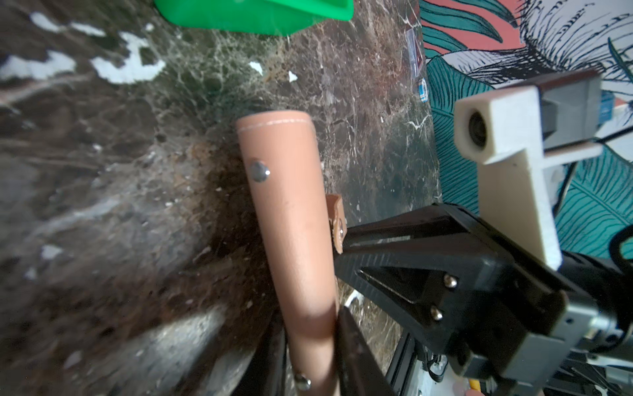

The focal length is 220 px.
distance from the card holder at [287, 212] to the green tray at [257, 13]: 0.076 metres
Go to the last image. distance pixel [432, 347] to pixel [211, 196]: 0.144 metres
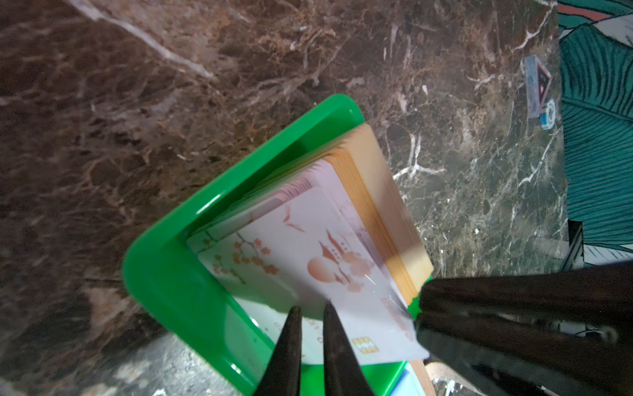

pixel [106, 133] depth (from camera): 0.084 metres
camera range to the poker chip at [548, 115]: 0.313 metres
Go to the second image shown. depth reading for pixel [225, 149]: 0.105 metres
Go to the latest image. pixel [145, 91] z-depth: 0.089 metres
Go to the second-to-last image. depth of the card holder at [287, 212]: 0.075 metres
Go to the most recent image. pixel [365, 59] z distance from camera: 0.146 metres
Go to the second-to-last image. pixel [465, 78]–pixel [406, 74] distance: 0.271 metres
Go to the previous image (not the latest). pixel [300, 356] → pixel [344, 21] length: 0.235 metres
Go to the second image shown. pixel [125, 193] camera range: 0.088 metres
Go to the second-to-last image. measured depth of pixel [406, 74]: 0.348 metres
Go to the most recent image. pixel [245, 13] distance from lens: 0.107 metres
